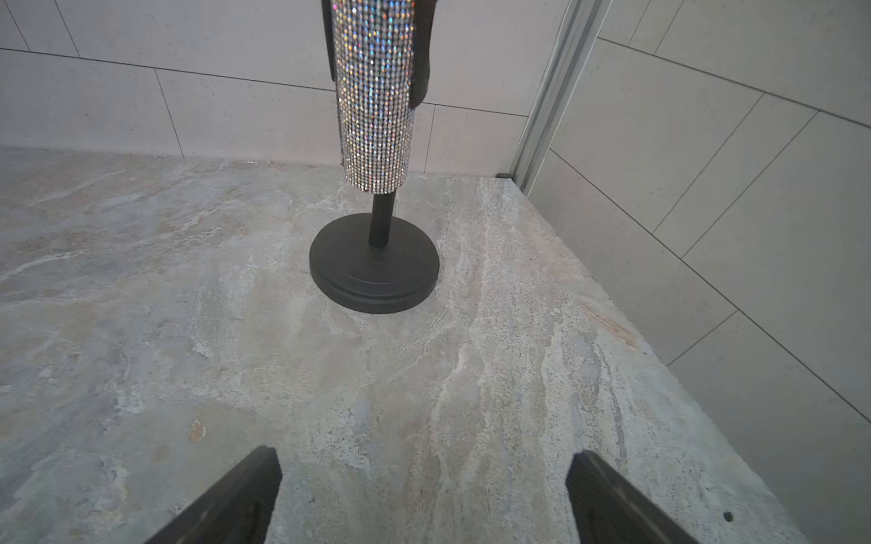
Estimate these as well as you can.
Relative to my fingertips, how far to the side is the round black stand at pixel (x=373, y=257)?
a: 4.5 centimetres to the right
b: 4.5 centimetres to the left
b: 4.5 centimetres to the left
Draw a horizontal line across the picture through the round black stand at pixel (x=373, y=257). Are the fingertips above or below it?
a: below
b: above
a: below
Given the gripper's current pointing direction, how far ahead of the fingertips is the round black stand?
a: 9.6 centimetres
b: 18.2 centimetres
b: 18.2 centimetres
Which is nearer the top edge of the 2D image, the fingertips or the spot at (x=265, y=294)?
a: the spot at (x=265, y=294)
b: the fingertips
a: the spot at (x=265, y=294)
